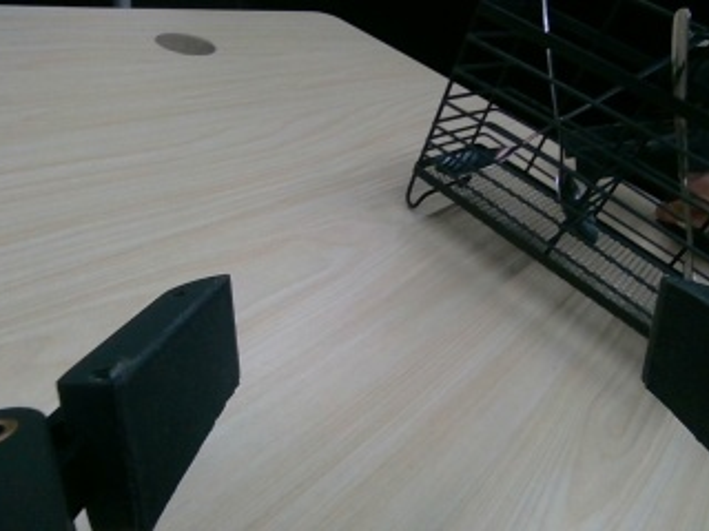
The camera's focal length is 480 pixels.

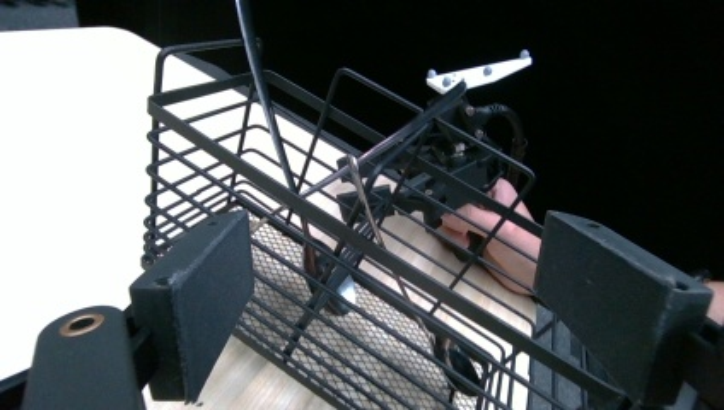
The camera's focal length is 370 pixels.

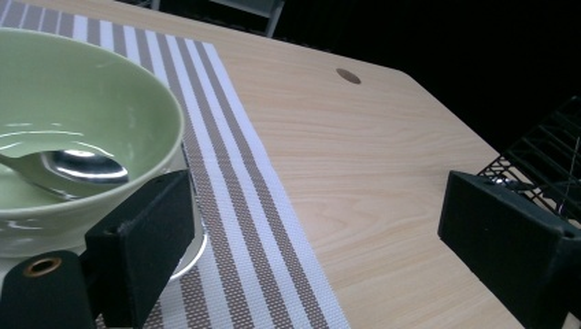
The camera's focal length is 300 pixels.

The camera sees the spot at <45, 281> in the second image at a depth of 20.8 centimeters.
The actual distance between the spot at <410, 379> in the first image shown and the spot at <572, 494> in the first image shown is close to 8.0 centimeters.
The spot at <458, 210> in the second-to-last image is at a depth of 30.8 centimeters.
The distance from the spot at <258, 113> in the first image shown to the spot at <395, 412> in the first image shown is 26.3 centimeters.
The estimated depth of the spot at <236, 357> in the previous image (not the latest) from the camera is 21.1 centimeters.
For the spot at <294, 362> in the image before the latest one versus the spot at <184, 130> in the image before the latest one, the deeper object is the spot at <294, 362> in the image before the latest one.
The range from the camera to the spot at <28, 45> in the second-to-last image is 38.2 centimeters.
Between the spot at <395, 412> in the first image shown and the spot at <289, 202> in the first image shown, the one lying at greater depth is the spot at <289, 202> in the first image shown.
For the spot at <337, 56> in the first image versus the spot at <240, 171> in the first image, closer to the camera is the spot at <240, 171> in the first image.
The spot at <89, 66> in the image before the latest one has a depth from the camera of 39.1 centimeters.
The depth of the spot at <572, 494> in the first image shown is 18.7 centimeters.
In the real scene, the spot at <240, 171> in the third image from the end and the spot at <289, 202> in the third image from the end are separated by 4.1 centimeters, point to point.
